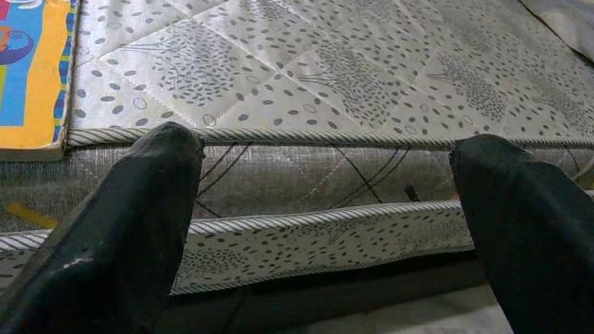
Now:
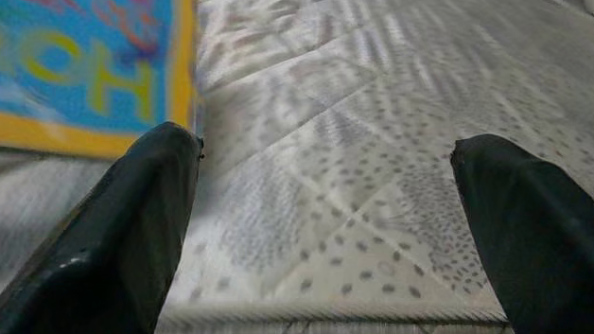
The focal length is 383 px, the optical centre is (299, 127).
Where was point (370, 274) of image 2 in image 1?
[296, 112]
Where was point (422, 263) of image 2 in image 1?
[337, 106]
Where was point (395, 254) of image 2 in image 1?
[316, 99]
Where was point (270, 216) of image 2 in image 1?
[205, 66]
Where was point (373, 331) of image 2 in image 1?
[300, 151]
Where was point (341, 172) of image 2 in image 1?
[267, 39]
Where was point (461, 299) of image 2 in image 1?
[367, 131]
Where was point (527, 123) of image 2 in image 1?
[416, 21]
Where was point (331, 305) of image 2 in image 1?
[266, 130]
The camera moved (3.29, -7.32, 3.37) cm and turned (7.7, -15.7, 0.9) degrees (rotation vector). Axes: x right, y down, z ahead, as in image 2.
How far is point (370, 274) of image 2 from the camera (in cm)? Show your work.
Match in image 1: (296, 112)
Lens distortion: small
With the camera's turn undone = (296, 112) rotated by (-7.7, 15.7, -0.9) degrees = (404, 164)
Shift in y = 164 - 274 = -110 px
Pixels from centre = 164 - 127 = 37 px
Depth = (focal length * move down - pixels from centre * move ahead) / shift = (383 * (-7.32) - 37 * 3.37) / (-110) = (-2803.56 - 124.69) / (-110) = -2928.25 / (-110) = 26.6 cm
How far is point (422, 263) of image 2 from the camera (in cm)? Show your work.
Match in image 1: (337, 106)
Lens distortion: small
With the camera's turn undone = (337, 106) rotated by (-7.7, 15.7, -0.9) degrees = (449, 157)
Shift in y = 157 - 263 = -106 px
Pixels from centre = 157 - 127 = 30 px
Depth = (focal length * move down - pixels from centre * move ahead) / shift = (383 * (-7.32) - 30 * 3.37) / (-106) = (-2803.56 - 101.1) / (-106) = -2904.66 / (-106) = 27.4 cm
